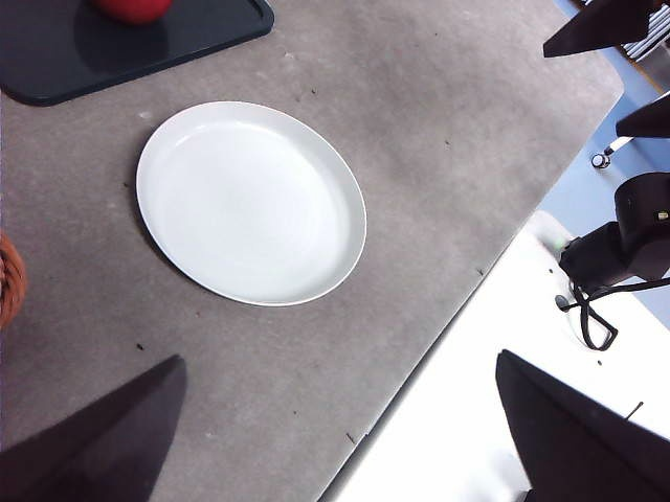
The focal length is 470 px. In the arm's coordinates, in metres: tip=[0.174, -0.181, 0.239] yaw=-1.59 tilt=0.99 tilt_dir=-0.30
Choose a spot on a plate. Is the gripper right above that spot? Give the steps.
Plate: pixel (251, 202)
Spot straight below the gripper: (209, 480)
Offset right in the picture: about 0.001 m
Offset up in the picture: about 0.207 m
Picture right, in the arm's axes = (cos(yaw), sin(yaw)) = (cos(-1.59), sin(-1.59)) = (-0.019, -1.000)
Picture up, in the arm's axes = (-sin(yaw), cos(yaw)) = (1.000, -0.019)
Move = offset right * picture right + offset up * picture up = 0.001 * (-0.019, -1.000) + 0.207 * (1.000, -0.019) = (0.207, -0.005) m
New position = tip + move = (0.174, -0.181) + (0.207, -0.005) = (0.381, -0.186) m
Length of the move = sqrt(0.207^2 + (-0.005)^2) = 0.207 m
Lined up (within 0.02 m)? 0.207 >= 0.02, so no
